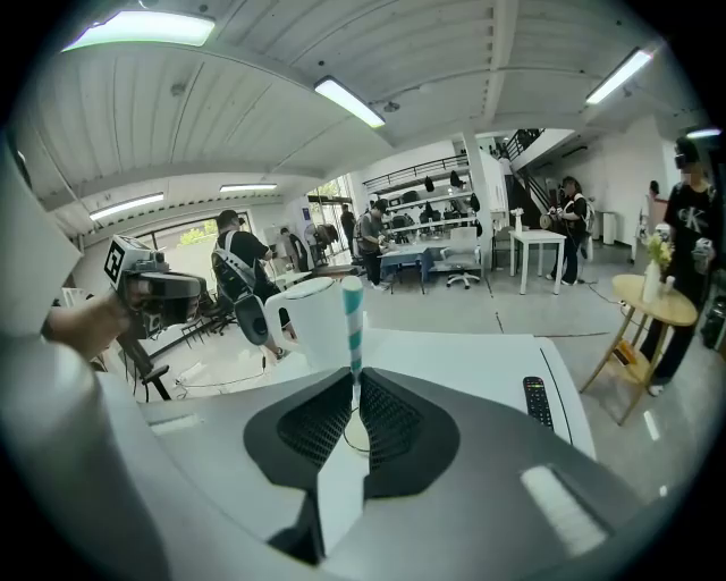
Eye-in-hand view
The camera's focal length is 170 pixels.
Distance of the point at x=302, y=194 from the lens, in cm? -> 446.5
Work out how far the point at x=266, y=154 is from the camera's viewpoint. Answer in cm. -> 232.5
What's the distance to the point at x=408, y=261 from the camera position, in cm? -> 241.3
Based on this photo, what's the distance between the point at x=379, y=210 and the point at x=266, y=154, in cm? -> 223.7
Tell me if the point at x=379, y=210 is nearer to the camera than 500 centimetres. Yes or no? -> Yes
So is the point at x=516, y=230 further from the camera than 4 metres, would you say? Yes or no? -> No
